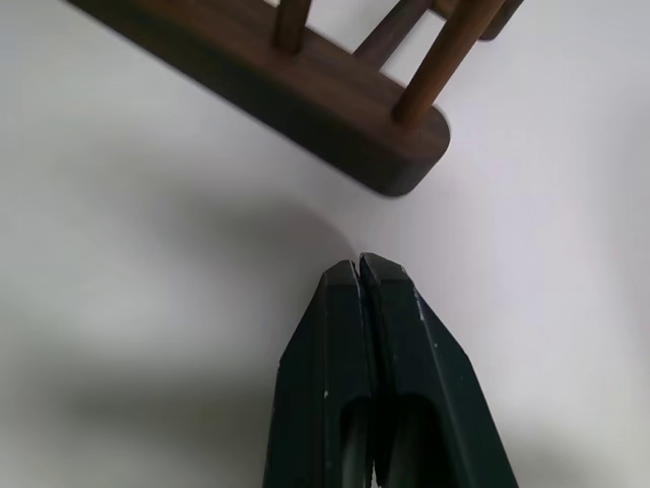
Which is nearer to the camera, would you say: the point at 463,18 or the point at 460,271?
The point at 463,18.
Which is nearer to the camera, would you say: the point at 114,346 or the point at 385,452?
The point at 385,452.
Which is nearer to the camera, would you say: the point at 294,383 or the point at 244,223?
The point at 294,383.
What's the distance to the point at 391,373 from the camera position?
5.9 centimetres.
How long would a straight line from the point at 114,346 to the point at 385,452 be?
6.2 centimetres.
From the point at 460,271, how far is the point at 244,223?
6.2 centimetres.
